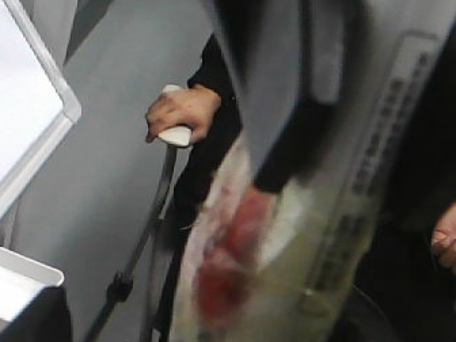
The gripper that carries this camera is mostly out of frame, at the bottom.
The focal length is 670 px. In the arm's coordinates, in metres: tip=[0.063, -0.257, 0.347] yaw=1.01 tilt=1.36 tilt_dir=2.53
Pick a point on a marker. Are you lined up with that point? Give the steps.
Marker: pixel (308, 296)
Where the gripper would land if it went straight down: (198, 335)
Error right in the picture ≈ 0.007 m
Error up in the picture ≈ -0.015 m (measured parallel to the ground, though from here the point appears above the landing spot)
Picture right, in the arm's axes = (cos(yaw), sin(yaw)) = (cos(1.01), sin(1.01)) = (0.532, 0.847)
Picture up, in the arm's axes = (-sin(yaw), cos(yaw)) = (-0.847, 0.532)
Move = error right × picture right + error up × picture up = 0.007 × (0.532, 0.847) + (-0.015) × (-0.847, 0.532) = (0.016, -0.002) m
Goal = tip + move = (0.063, -0.257) + (0.016, -0.002) = (0.079, -0.259) m
Distance to move = √(0.016² + (-0.002)²) = 0.016 m
Lined up (within 0.02 m)? 0.016 < 0.02, so yes
